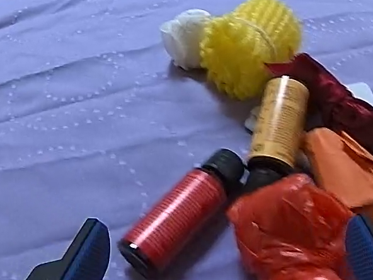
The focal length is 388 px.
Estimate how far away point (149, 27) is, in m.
0.319
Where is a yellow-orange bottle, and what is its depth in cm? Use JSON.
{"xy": [279, 121], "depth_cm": 19.1}
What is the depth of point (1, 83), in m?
0.267
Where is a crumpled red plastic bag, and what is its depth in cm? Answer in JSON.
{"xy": [297, 269], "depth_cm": 13.0}
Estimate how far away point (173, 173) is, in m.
0.203
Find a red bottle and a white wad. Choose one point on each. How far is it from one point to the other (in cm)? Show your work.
Red bottle: pixel (181, 212), depth ≈ 16.1 cm
White wad: pixel (184, 33), depth ≈ 25.0 cm
Offset across the image ≈ 9.8 cm
Depth offset = 25.0 - 16.1 = 8.9 cm
Total distance = √(offset across the image² + depth offset²) = √(9.8² + 8.9²) = 13.2 cm
